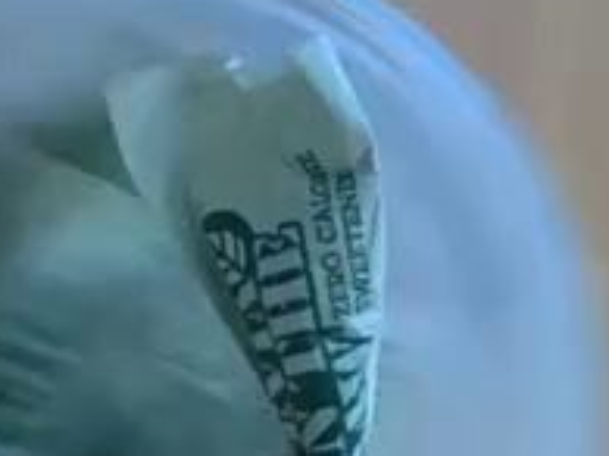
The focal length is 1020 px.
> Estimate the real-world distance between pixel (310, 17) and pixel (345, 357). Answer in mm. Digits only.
107
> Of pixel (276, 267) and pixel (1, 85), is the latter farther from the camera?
yes
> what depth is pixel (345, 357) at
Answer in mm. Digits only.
108
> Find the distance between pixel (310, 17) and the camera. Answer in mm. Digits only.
200
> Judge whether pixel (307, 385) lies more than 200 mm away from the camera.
no
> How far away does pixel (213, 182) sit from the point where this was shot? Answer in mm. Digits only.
116
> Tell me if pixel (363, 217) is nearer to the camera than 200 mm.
yes
